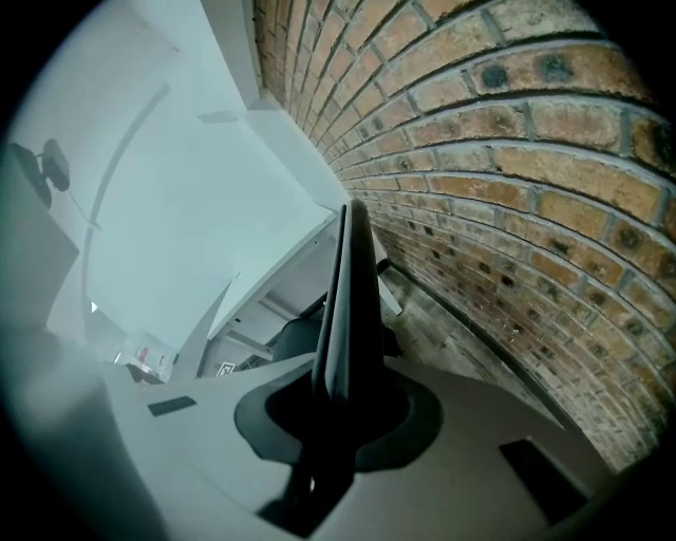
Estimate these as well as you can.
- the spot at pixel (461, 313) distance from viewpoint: 637 mm
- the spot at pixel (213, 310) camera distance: 1112 mm
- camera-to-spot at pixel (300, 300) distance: 1320 mm
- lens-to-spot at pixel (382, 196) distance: 555 mm
